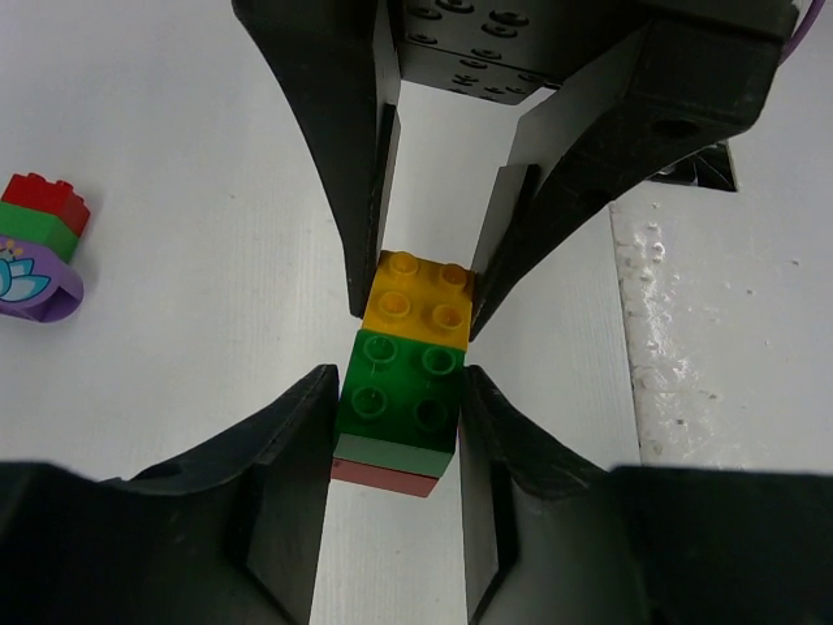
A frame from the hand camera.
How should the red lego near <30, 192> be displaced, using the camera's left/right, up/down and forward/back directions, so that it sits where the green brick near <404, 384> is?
right by 21.7 cm; down by 9.1 cm; back by 15.2 cm

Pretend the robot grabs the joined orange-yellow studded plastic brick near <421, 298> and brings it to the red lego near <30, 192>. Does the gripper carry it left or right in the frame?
left

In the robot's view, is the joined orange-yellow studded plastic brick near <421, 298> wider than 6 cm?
nope

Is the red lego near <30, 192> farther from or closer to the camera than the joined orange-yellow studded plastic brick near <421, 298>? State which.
farther

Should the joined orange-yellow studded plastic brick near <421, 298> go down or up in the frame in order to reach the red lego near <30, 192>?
up

